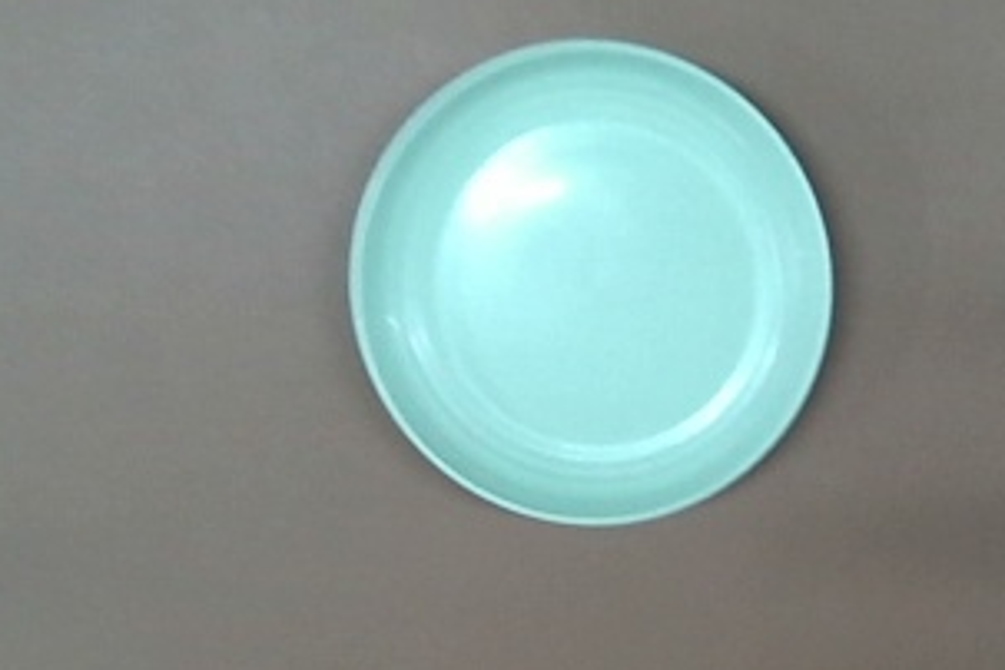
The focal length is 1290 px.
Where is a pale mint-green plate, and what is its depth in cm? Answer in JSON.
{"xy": [595, 273], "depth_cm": 55.1}
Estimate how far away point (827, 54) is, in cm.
53.3
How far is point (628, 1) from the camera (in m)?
0.53
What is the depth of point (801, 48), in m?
0.53
